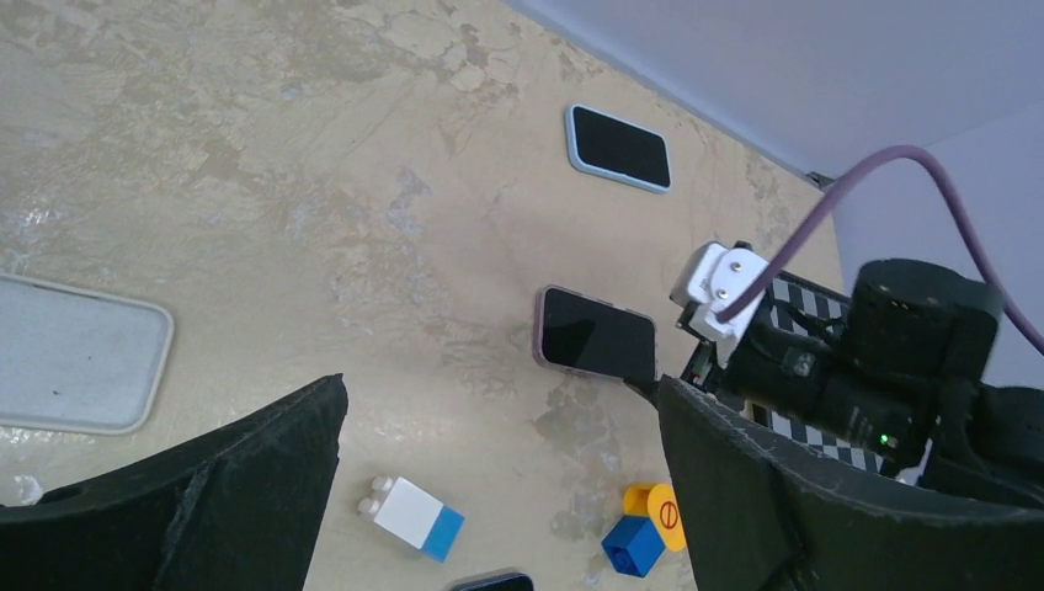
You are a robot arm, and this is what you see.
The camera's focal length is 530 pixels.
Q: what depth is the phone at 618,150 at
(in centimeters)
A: 59.5 cm.
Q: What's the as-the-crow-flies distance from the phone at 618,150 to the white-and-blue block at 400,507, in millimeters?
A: 436 mm.
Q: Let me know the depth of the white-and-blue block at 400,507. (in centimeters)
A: 34.0 cm.
